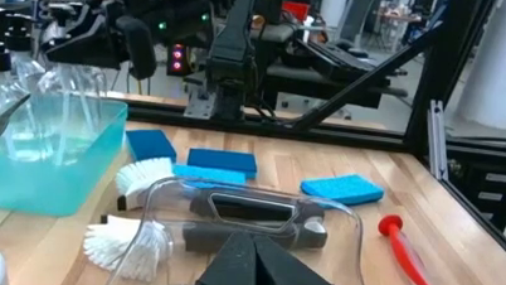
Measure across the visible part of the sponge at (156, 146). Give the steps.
Actual span ≈ 6.7 cm
Edge pixels: (129, 146), (171, 146)
Span in the image = 171 - 129 = 42 px
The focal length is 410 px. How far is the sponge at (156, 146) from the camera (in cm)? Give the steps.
Depth = focal length × actual span / span in the image = 410 × 6.7 / 42 = 65.4 cm
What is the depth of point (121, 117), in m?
0.600
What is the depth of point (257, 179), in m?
0.618
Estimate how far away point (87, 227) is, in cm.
46.8
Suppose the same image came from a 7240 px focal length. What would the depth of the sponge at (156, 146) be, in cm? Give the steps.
Depth = focal length × actual span / span in the image = 7240 × 6.7 / 42 = 1155.0 cm
